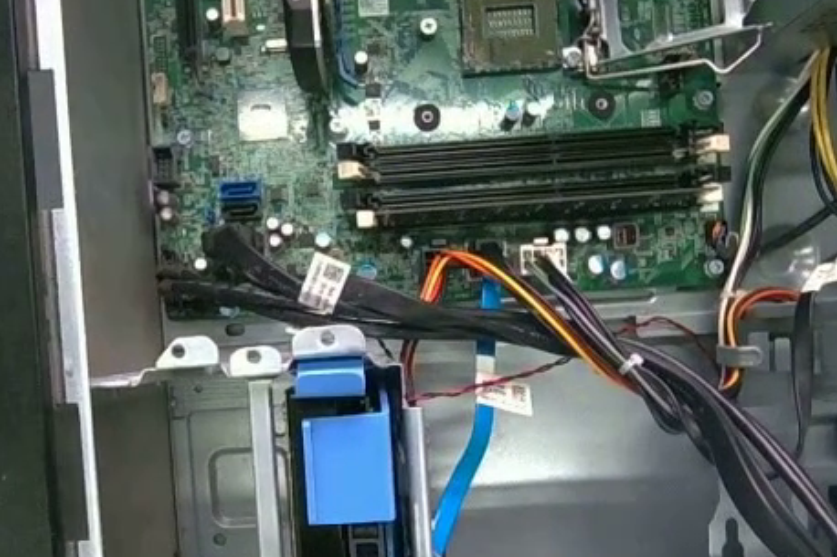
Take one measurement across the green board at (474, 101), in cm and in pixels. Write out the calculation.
Physical size ≈ 24.0 cm
Edge pixels: (154, 101), (715, 101)
Apparent size = 715 − 154 = 561 px
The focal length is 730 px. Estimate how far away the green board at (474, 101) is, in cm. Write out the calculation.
Depth = focal length × physical size / apparent size = 730 × 24.0 / 561 = 31.2 cm
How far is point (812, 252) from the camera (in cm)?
31.6
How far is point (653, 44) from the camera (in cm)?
29.9
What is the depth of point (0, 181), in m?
0.16
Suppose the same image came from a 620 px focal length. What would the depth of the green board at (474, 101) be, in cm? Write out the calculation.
Depth = focal length × physical size / apparent size = 620 × 24.0 / 561 = 26.5 cm
